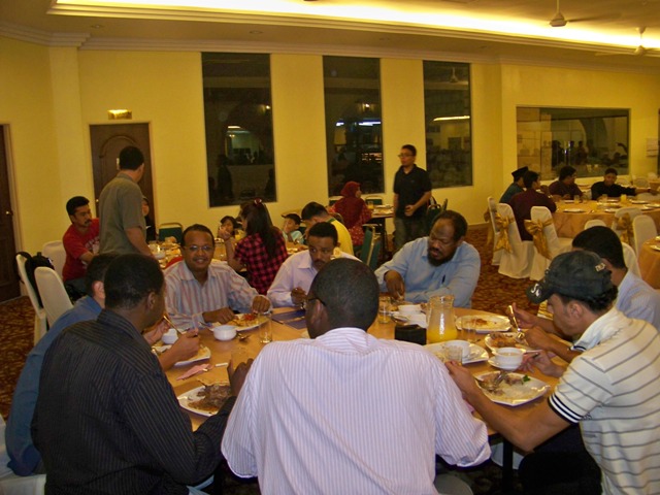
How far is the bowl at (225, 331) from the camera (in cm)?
294.9
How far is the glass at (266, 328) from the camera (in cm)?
276.0
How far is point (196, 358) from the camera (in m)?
2.56
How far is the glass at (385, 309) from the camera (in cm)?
298.0
